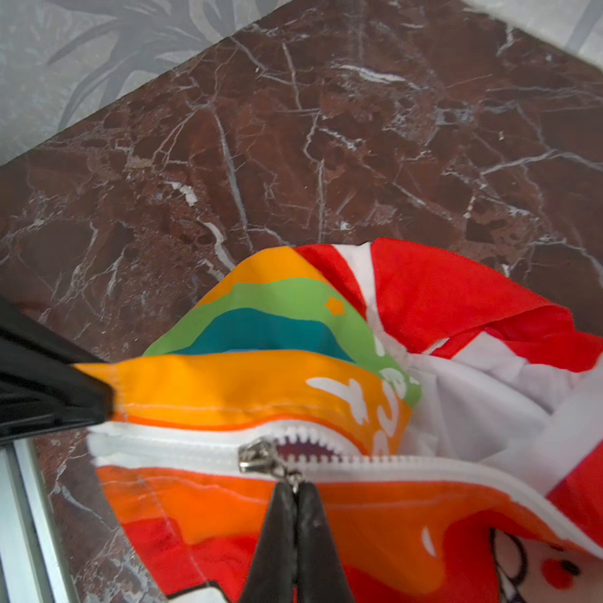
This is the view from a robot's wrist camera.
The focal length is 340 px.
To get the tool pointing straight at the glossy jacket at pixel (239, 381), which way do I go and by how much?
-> 16mm to the left, then 15mm up
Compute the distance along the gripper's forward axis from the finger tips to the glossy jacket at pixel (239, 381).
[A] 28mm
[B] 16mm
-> [A]
